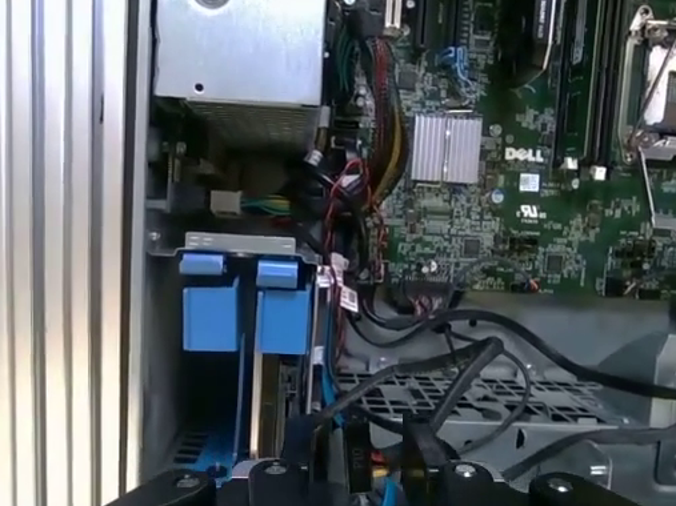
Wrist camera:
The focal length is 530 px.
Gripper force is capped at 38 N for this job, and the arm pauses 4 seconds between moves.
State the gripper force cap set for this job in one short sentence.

The gripper force is capped at 38 N.

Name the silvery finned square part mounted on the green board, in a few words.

A heat sink

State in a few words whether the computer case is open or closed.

Open, insides exposed

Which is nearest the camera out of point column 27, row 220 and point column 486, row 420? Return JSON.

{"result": "point column 486, row 420"}

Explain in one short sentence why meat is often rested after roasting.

Resting helps the meat hold on to its juices when it is cut.

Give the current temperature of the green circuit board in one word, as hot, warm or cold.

Unknown; a photo can't show temperature.

